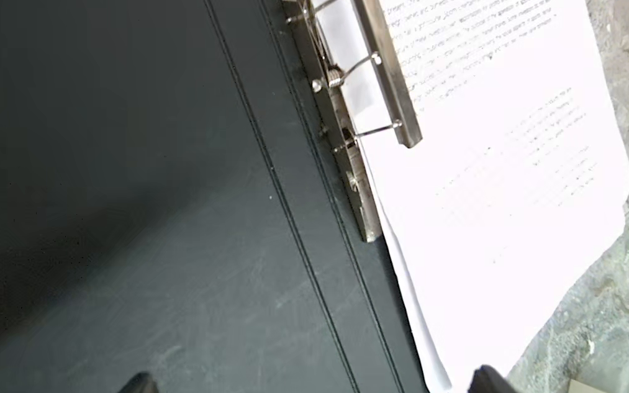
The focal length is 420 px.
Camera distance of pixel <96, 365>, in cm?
12.8cm
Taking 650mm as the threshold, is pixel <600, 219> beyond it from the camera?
no
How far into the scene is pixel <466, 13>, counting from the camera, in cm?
20.6cm
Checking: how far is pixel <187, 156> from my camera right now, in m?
0.136m
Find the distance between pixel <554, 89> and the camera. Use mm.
252mm
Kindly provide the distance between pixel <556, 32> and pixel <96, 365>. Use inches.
11.2in
